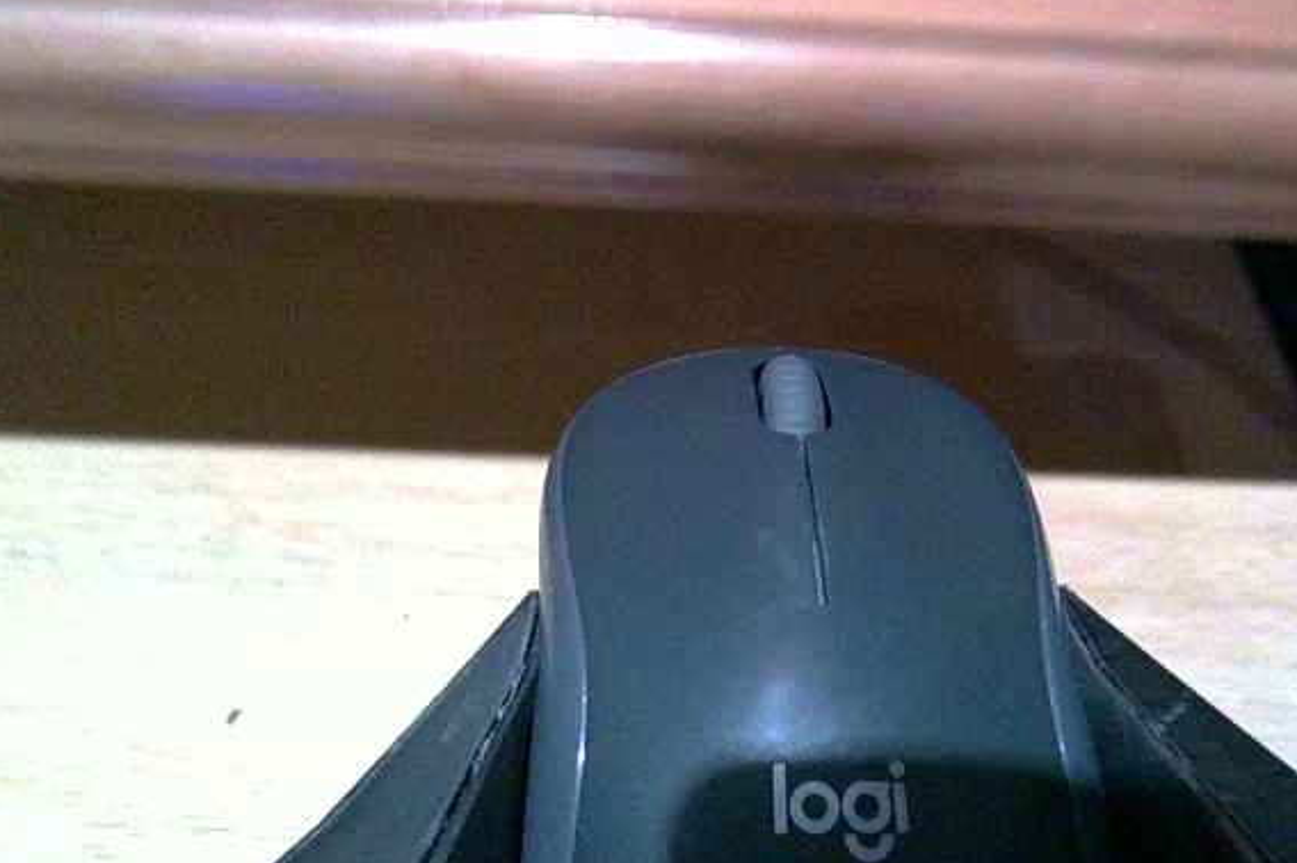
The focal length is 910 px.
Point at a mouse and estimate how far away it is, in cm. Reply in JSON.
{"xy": [809, 745], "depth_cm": 7.5}
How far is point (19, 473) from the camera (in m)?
0.161
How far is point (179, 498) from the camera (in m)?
0.159
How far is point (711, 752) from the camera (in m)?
0.075
